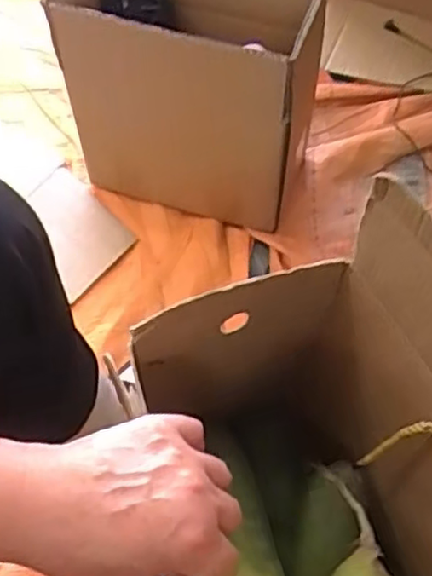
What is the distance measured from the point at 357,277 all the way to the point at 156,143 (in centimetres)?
43.9

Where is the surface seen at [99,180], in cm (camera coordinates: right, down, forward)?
(-15.1, -13.8, 88.4)

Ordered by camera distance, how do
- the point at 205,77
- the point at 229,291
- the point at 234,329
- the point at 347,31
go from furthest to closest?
the point at 347,31 > the point at 205,77 > the point at 234,329 > the point at 229,291

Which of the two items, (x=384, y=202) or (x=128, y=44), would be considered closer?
(x=384, y=202)

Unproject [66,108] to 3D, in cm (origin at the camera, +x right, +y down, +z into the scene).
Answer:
(-21.6, -25.6, 99.4)

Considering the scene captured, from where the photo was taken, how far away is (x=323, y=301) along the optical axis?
0.444 meters

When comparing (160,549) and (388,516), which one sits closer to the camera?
(160,549)

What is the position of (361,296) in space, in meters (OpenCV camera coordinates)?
(0.089, 0.006, 0.412)

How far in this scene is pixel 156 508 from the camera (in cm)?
29.6

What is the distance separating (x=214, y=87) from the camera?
2.253 ft

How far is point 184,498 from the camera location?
0.990 feet

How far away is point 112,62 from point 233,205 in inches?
8.83

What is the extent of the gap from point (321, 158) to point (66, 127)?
1.220ft

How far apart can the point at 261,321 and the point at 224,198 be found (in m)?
0.414

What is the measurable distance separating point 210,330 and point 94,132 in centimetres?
47.0

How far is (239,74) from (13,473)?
49.2 cm

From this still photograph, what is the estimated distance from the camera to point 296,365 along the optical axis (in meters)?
0.518

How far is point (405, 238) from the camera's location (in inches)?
13.22

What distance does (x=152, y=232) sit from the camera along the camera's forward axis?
0.875 metres

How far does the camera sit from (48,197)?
89.3 centimetres

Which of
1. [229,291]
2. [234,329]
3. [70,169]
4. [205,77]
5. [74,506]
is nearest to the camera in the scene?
[74,506]

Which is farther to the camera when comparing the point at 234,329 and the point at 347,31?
the point at 347,31

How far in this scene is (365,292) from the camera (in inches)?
15.93
